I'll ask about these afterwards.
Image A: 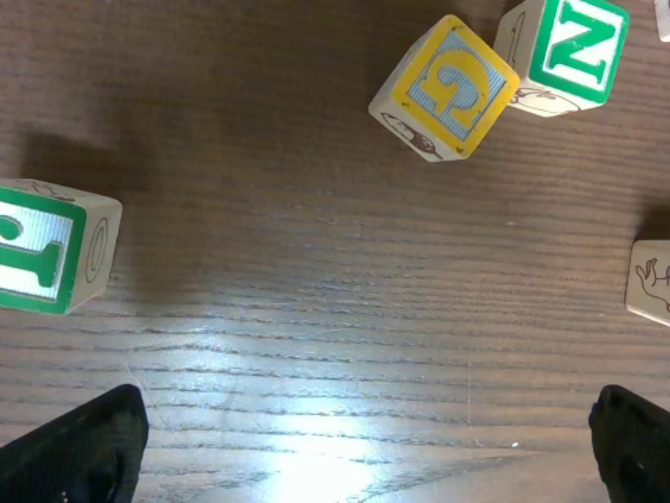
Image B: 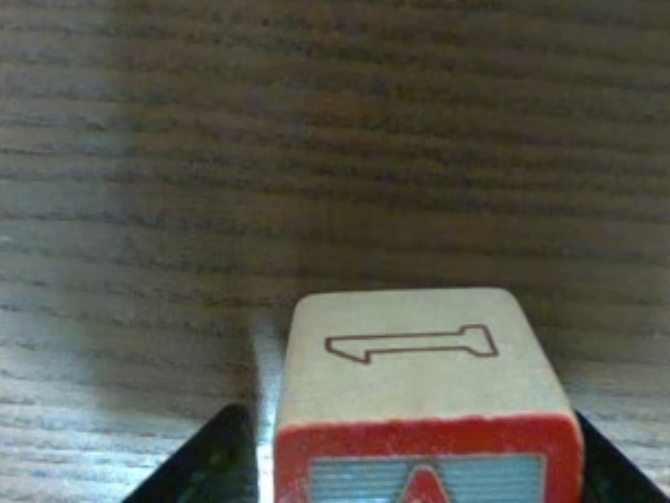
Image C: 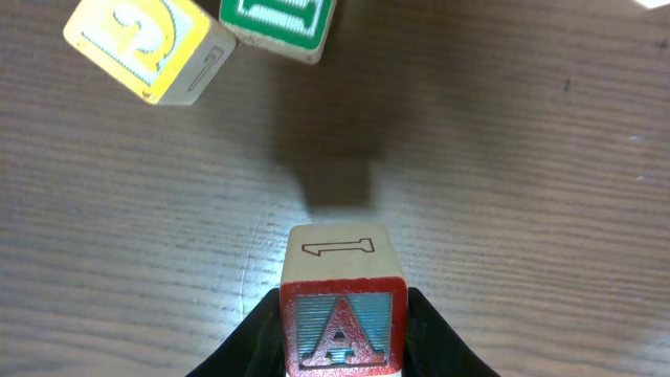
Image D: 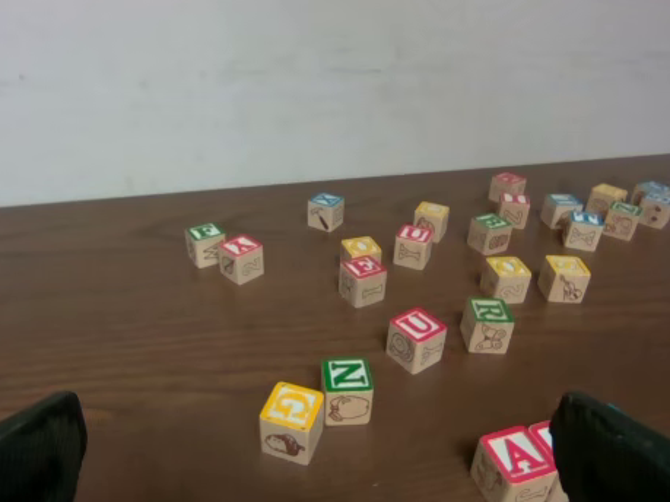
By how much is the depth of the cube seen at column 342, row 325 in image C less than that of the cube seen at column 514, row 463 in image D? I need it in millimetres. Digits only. 170
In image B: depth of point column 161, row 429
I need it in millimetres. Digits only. 104
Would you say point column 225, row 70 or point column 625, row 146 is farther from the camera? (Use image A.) point column 625, row 146
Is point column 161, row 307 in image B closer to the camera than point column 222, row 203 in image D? Yes
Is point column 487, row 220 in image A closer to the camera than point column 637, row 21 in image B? No
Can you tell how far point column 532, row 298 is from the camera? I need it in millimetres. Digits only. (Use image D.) 426
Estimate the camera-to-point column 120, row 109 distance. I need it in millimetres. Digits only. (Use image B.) 88
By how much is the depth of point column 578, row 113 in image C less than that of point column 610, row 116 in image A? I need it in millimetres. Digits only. 34
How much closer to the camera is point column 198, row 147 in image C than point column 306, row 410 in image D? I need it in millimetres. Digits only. 139
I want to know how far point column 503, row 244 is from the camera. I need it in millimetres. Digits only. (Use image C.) 146
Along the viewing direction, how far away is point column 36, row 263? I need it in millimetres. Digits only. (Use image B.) 96
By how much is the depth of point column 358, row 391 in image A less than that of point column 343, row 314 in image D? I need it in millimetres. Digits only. 223
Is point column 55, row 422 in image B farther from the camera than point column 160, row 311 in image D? No
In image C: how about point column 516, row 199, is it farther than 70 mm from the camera Yes
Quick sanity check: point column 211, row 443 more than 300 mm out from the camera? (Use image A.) No
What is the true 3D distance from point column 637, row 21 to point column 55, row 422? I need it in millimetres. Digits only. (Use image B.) 94
